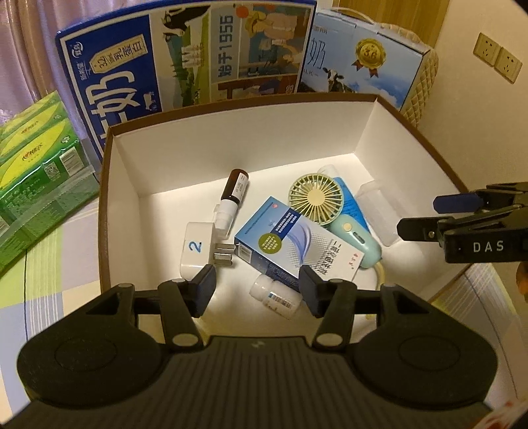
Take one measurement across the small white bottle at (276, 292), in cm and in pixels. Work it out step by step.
Actual size ≈ 2.7 cm
Edges: (268, 307), (283, 283)
Size in the image = √((283 − 268)² + (307 − 283)²) = 28 px
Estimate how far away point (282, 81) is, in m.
0.29
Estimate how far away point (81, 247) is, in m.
0.25
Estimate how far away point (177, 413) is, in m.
0.04
